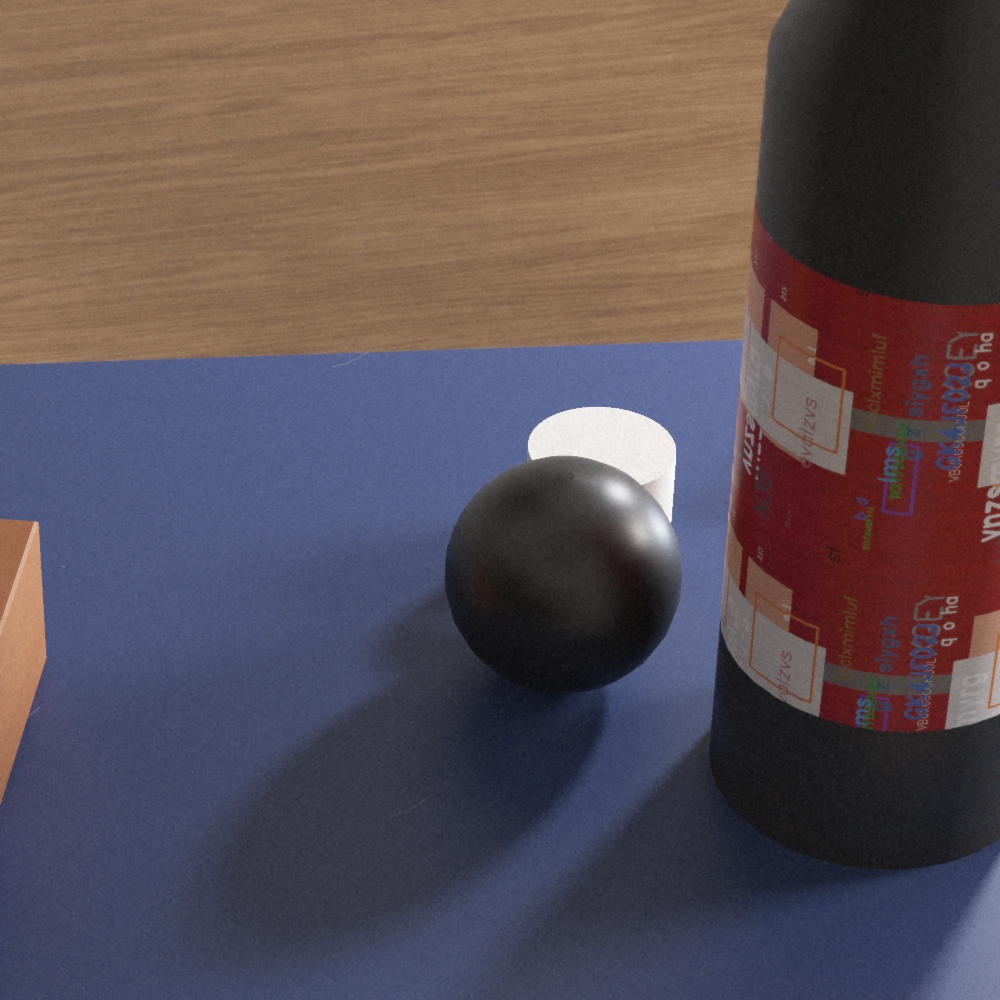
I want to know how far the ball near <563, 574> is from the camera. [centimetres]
78.7 centimeters
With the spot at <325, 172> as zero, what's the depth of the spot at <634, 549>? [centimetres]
-309.8 centimeters
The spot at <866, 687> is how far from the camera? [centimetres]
74.6 centimeters
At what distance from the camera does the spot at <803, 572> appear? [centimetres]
73.7 centimeters
